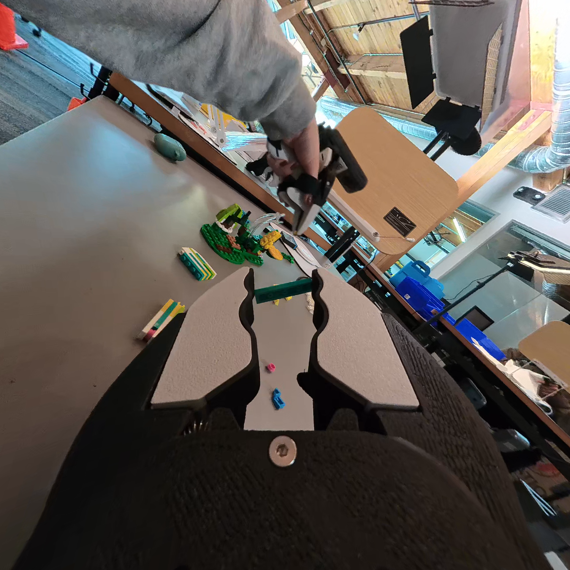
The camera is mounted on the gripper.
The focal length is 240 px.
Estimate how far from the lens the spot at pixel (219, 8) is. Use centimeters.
21.2 centimeters
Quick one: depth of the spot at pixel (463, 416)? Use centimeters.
6.0 centimeters
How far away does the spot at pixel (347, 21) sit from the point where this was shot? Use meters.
4.394 meters
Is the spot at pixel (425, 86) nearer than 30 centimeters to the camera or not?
no
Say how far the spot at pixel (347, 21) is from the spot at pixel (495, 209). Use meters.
4.307 meters
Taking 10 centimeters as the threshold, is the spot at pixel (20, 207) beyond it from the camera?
yes
